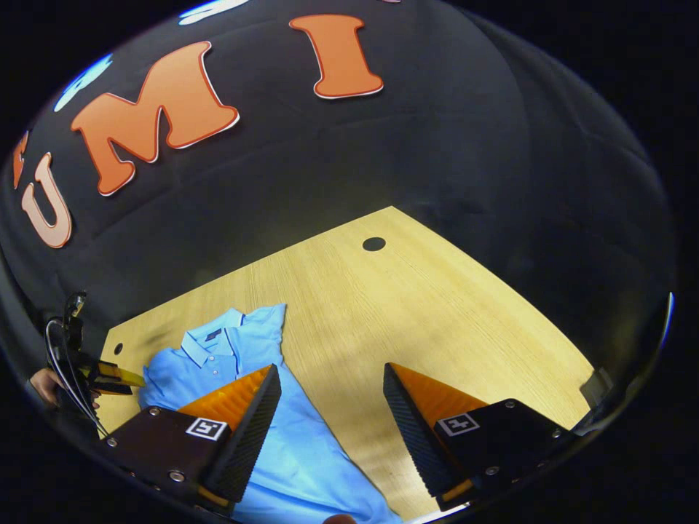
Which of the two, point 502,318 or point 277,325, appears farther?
point 277,325

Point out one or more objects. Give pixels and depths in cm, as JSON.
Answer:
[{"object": "black booth wall", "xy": [441, 146], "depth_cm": 49.7}, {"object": "collar", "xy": [207, 342], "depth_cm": 35.8}, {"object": "shirt", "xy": [306, 444], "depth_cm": 20.2}]

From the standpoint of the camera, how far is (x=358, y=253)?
0.500m

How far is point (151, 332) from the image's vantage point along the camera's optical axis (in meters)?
0.406

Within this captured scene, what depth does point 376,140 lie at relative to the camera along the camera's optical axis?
1.484 feet

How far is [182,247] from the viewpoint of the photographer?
451 millimetres

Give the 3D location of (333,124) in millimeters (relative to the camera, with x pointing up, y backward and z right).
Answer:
(314, -393, -23)

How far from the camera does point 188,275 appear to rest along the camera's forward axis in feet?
1.657

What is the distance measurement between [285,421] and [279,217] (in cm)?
46.0

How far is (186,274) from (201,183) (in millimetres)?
280

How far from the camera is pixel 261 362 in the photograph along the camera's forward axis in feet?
1.019

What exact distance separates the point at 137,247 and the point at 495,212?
37.57 inches

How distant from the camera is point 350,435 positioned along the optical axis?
0.212 m

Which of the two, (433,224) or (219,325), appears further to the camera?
(433,224)

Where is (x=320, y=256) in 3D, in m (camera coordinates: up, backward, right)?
(0.014, -0.522, -0.064)

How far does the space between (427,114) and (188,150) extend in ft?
1.706

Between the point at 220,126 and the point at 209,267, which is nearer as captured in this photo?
the point at 220,126

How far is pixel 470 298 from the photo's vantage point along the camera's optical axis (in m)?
0.344
